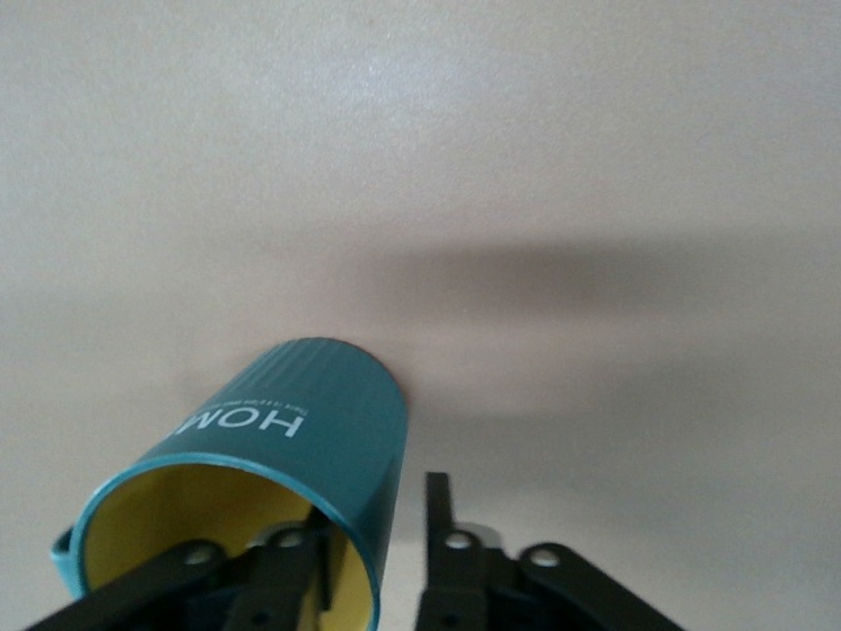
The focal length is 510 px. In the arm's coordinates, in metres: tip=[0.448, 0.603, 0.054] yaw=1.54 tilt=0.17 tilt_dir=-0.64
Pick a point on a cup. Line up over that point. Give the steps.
Cup: pixel (310, 435)
Spot straight below the gripper: (390, 502)
Gap right in the picture ≈ -0.019 m
Gap up in the picture ≈ 0.031 m
Picture right, in the arm's axes = (cos(yaw), sin(yaw)) = (cos(1.54), sin(1.54)) = (0.031, 1.000)
Picture up, in the arm's axes = (-sin(yaw), cos(yaw)) = (-1.000, 0.031)
Move = gap right × picture right + gap up × picture up = -0.019 × (0.031, 1.000) + 0.031 × (-1.000, 0.031) = (-0.032, -0.018) m
Goal = tip + move = (0.448, 0.603) + (-0.032, -0.018) = (0.416, 0.585) m
Length of the move = √((-0.032)² + (-0.018)²) = 0.037 m
Lined up already (within 0.02 m)? 0.037 ≥ 0.02, so no
